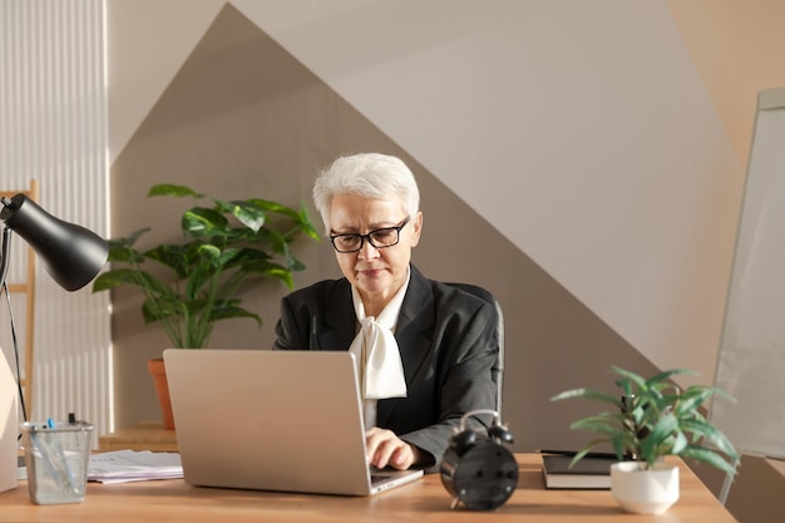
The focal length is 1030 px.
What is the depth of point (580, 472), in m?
1.74
